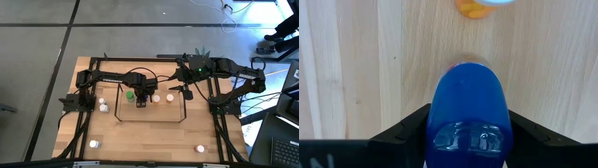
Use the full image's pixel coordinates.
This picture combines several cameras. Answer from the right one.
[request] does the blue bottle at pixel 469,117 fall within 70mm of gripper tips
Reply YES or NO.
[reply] YES.
